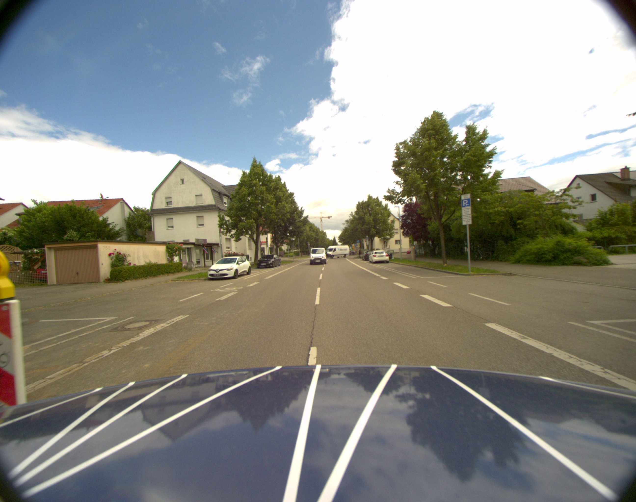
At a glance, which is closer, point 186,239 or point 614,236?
point 614,236

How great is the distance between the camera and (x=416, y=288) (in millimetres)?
8978

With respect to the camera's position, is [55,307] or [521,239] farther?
[521,239]

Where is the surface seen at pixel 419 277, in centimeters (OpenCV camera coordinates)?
(545, 131, 1207)

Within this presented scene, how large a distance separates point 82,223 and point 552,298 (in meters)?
30.8

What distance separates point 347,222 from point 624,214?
162 ft

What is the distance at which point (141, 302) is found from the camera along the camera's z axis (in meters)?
8.54

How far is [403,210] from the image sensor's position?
91.3 ft

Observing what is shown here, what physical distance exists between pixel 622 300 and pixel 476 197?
28.0ft

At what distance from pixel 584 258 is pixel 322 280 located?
12784 mm

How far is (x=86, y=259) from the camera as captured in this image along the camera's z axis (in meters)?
13.5

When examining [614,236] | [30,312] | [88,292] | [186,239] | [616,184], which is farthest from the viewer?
[616,184]

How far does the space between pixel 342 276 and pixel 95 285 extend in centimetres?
1475

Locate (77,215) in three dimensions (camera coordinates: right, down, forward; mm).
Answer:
(-21818, -3388, 20143)

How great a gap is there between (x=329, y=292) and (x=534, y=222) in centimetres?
1304

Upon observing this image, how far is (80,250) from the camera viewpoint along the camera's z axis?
13.5m

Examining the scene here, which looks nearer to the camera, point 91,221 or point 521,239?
point 521,239

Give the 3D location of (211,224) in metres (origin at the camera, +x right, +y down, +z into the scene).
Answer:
(-14.14, -3.77, 29.18)

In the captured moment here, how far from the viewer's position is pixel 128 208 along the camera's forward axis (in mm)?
34232

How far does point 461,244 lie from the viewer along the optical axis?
2101 cm

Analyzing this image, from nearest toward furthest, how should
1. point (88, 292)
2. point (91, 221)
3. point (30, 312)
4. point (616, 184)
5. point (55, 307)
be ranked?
point (30, 312)
point (55, 307)
point (88, 292)
point (91, 221)
point (616, 184)

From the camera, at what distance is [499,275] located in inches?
437

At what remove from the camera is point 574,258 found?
1102 cm
